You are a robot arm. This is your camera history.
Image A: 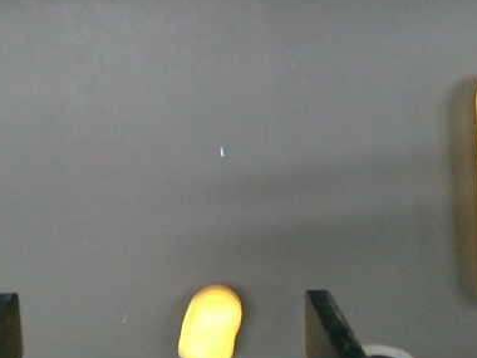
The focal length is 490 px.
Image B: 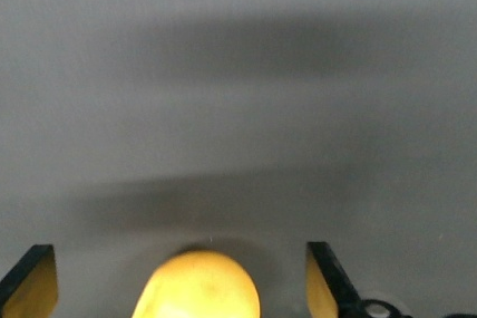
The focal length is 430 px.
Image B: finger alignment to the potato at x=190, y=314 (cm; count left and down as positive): [+0, +4]
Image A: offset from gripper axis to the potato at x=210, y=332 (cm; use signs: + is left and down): [-3, +17]
